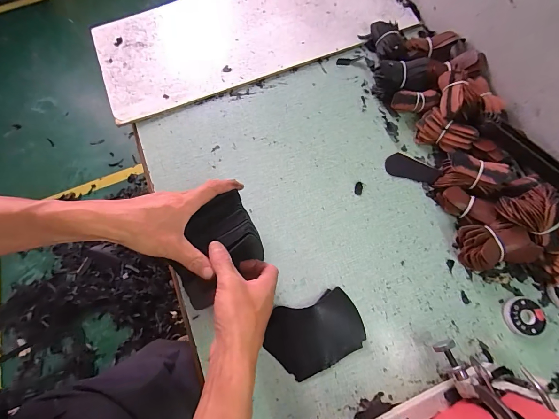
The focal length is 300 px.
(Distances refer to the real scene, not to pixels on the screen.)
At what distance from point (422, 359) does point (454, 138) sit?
0.310 meters

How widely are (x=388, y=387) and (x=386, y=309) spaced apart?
0.093 m

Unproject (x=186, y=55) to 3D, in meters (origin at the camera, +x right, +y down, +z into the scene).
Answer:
(-0.161, -0.265, 0.514)

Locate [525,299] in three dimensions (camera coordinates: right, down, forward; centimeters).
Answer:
(32.1, 11.8, 38.8)

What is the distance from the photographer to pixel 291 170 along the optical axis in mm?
460

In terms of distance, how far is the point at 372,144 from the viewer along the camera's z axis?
47.0cm

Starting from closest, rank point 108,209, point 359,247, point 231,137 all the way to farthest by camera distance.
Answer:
point 108,209 < point 359,247 < point 231,137

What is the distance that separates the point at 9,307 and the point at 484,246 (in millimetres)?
1478

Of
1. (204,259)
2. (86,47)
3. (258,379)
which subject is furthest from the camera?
(86,47)

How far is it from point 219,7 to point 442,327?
0.635 meters

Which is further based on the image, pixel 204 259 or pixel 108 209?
pixel 204 259

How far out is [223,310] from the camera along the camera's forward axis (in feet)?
0.950

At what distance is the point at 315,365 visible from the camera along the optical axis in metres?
0.375

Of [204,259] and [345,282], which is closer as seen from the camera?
[204,259]

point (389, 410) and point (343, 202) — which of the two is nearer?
point (389, 410)

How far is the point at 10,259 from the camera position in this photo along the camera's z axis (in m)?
1.138

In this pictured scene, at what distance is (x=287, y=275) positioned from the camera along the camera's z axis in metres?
0.414

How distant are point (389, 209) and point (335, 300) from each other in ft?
0.512

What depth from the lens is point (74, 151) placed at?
131.8cm

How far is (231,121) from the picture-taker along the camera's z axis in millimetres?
483

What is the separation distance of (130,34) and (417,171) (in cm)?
54.6

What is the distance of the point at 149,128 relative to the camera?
482 millimetres

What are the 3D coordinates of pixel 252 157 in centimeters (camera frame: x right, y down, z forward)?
(-4.3, -8.1, 46.7)
